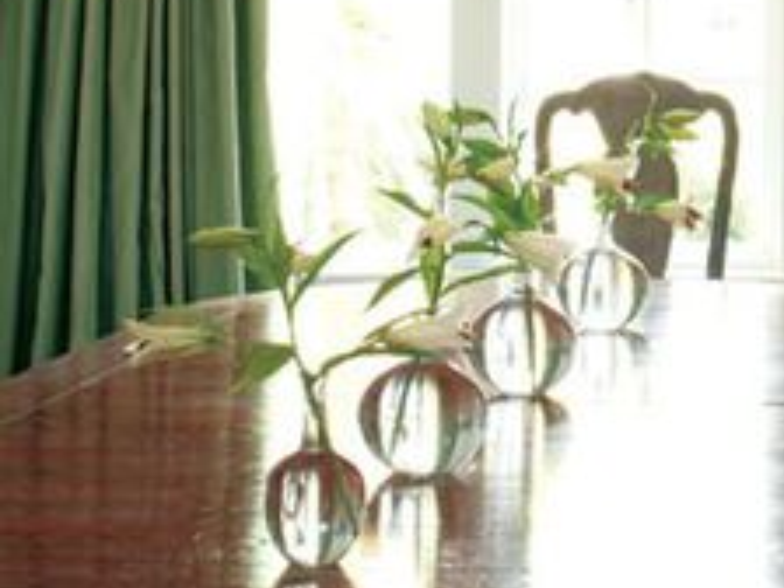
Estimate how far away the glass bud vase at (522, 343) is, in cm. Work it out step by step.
Endpoints: (524, 283), (524, 402)
Actual size: about 13.5 cm
Apparent size = 402 - 283 = 119 px
Focal length: about 2980 px
Distance = focal length * actual size / apparent size = 2980 * 13.5 / 119 = 338.1 cm
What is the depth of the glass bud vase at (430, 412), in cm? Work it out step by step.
Endpoints: (422, 355), (422, 485)
Actual size: about 12.3 cm
Apparent size = 485 - 355 = 130 px
Distance = focal length * actual size / apparent size = 2980 * 12.3 / 130 = 282.0 cm
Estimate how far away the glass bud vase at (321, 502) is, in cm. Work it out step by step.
Endpoints: (310, 444), (310, 577)
Actual size: about 11.0 cm
Apparent size = 577 - 444 = 133 px
Distance = focal length * actual size / apparent size = 2980 * 11.0 / 133 = 246.5 cm
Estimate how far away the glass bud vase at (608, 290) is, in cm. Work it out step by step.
Endpoints: (556, 288), (650, 288)
Actual size: about 12.4 cm
Apparent size = 650 - 556 = 94 px
Distance = focal length * actual size / apparent size = 2980 * 12.4 / 94 = 393.1 cm
